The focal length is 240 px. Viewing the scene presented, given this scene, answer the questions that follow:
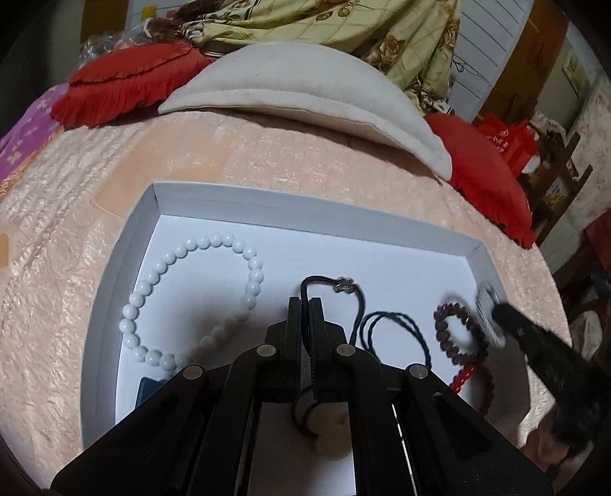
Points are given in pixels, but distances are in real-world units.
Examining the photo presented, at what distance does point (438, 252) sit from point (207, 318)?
0.739 ft

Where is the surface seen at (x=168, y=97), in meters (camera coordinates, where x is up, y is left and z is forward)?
(0.210, 0.183, 0.233)

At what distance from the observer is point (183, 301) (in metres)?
0.13

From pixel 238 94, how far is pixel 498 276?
0.37 metres

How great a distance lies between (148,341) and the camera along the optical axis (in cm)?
10.9

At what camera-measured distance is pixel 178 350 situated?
0.11 m

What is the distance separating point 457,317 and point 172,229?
0.833ft

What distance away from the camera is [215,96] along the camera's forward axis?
23.5 centimetres

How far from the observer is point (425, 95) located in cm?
69.3

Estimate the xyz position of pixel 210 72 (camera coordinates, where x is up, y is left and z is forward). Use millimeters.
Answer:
(239, 124, 232)

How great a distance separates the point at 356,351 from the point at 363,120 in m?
0.27

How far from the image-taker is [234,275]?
5.91 inches

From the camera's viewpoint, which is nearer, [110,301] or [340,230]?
[110,301]

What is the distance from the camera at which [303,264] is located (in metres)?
0.17

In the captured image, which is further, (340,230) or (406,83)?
(406,83)

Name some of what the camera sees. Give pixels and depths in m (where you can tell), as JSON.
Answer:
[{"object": "pillow", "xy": [298, 95], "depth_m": 0.246}, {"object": "tray", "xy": [115, 267], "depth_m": 0.103}, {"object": "white box", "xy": [126, 244], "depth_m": 0.115}, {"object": "pearls", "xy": [191, 298], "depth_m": 0.133}, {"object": "black cord", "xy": [359, 301]}, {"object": "bed", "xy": [57, 267]}]

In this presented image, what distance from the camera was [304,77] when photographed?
24.0 centimetres

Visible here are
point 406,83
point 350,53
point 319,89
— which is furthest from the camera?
point 406,83
